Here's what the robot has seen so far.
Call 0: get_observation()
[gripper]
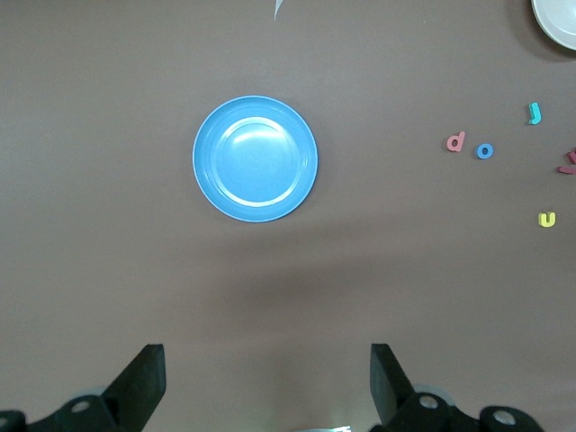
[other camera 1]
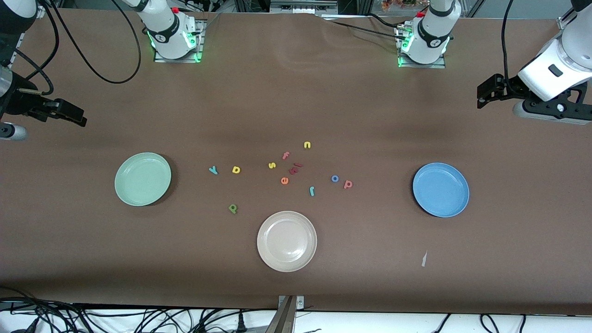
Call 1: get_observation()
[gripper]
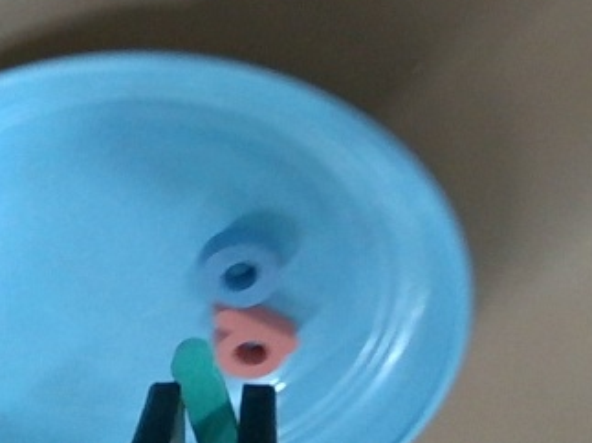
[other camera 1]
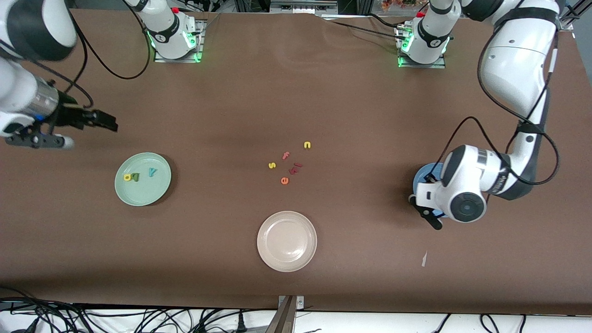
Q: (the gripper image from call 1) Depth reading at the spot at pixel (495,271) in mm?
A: approx. 247 mm
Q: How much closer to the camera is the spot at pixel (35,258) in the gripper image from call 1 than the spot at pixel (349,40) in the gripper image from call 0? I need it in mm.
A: 327 mm
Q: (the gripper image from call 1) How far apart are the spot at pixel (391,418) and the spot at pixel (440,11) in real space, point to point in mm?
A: approx. 140 mm
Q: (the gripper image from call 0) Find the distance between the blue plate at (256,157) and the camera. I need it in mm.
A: approx. 568 mm
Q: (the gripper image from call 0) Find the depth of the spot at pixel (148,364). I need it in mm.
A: approx. 134 mm
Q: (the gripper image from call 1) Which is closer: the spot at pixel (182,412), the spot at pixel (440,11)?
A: the spot at pixel (182,412)
